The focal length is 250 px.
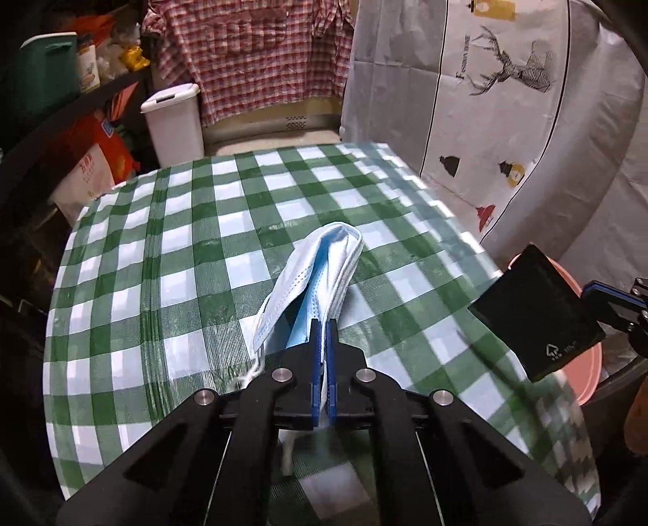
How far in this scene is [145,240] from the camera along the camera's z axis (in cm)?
20.1

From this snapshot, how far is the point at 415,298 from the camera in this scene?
18.9 cm

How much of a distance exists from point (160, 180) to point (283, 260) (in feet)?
0.73

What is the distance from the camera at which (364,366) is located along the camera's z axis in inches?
3.39

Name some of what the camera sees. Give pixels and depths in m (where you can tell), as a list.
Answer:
- flat black packet (538,319)
- crumpled blue-and-white face mask (320,275): 0.130 m
- green-and-white checked tablecloth (194,251): 0.199 m

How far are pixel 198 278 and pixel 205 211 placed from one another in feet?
0.28

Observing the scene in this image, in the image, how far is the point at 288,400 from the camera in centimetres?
6.9

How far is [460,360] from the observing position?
0.16m

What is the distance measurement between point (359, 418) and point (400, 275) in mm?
154

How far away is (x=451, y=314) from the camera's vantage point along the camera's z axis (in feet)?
0.60

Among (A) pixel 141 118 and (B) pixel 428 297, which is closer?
(B) pixel 428 297

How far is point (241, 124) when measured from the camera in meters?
0.94

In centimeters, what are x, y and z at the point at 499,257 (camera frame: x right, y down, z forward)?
(36.5, -1.3, 42.9)

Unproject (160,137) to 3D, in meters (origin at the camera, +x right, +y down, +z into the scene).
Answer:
(-0.548, -0.421, 0.618)

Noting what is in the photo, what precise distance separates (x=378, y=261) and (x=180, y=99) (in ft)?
2.57

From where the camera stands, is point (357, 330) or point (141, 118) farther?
point (141, 118)

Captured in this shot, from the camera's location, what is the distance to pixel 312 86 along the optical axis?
892 mm
